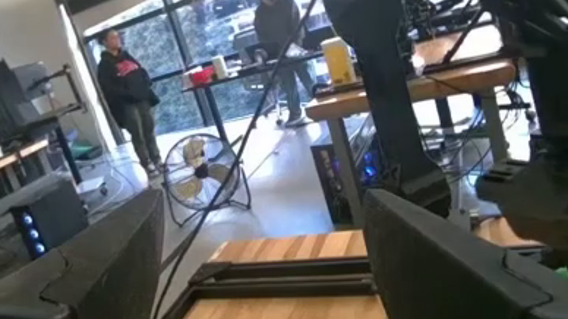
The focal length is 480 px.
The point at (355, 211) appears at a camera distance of 2.2 meters.
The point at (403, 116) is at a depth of 0.6 meters.
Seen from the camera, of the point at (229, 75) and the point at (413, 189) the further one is the point at (229, 75).
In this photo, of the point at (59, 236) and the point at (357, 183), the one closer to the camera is the point at (357, 183).
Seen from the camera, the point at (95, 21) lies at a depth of 5.2 meters.
